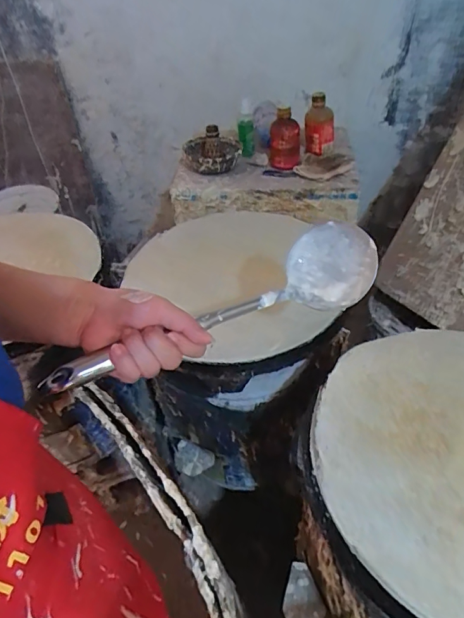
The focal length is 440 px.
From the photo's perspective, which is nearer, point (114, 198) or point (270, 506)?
point (270, 506)

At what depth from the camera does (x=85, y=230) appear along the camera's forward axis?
924 millimetres

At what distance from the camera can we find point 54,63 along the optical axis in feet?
4.87

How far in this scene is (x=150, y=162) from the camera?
166.4 cm

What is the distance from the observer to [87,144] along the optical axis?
1.66 m

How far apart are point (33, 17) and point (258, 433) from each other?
4.766 feet

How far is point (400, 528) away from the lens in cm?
45.1

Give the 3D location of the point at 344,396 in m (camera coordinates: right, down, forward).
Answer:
(0.142, 0.110, 0.557)

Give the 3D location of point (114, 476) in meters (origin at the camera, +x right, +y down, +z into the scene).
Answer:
(-0.317, 0.452, 1.198)

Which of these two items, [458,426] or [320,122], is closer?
[458,426]

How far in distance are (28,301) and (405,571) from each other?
43.2 centimetres

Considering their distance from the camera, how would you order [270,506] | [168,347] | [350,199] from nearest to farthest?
[168,347] → [350,199] → [270,506]

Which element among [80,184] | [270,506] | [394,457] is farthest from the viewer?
[80,184]

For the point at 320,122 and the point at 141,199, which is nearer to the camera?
the point at 320,122

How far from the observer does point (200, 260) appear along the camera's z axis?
814mm

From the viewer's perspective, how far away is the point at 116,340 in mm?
378

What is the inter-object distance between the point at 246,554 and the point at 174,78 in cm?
147.9

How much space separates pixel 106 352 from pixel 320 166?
2.682 ft

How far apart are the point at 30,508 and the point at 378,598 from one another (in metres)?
0.34

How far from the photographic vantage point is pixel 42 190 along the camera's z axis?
5.314 ft

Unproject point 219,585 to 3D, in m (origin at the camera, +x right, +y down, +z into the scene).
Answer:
(-0.015, 0.316, 0.506)

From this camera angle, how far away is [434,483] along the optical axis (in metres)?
0.48

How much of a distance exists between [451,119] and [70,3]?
127.9 cm
